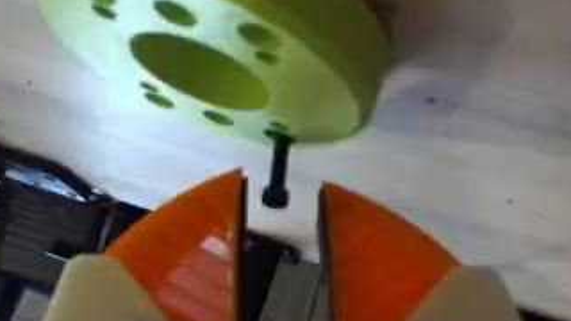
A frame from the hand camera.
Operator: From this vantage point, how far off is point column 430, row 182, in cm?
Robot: 24.3 centimetres.
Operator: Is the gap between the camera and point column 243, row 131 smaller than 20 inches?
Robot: Yes.
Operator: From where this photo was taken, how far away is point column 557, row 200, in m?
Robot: 0.220 metres.
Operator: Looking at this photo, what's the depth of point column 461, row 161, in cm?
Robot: 21.6 centimetres.
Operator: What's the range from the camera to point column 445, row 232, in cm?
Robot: 29.7 centimetres.
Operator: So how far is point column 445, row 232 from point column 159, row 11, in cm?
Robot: 17.8 centimetres.
